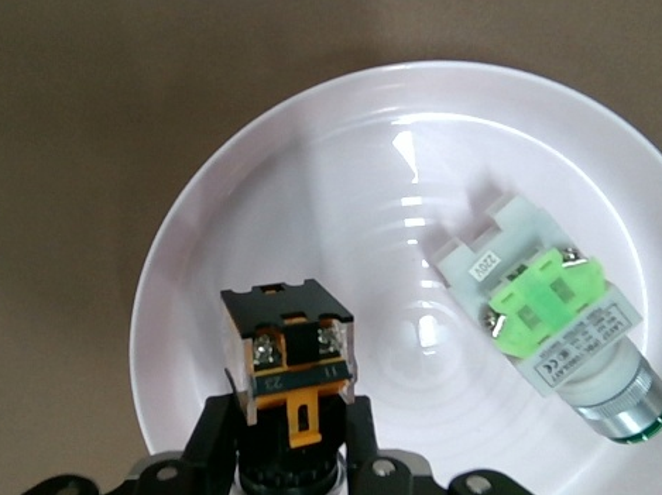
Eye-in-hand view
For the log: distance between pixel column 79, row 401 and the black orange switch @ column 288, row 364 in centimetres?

Approx. 9.9 cm

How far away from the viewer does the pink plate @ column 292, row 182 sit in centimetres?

Approx. 16.8 cm

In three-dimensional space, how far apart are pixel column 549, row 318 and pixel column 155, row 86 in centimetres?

Approx. 13.5 cm

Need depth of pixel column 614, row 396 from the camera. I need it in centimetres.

Approx. 16.2 cm

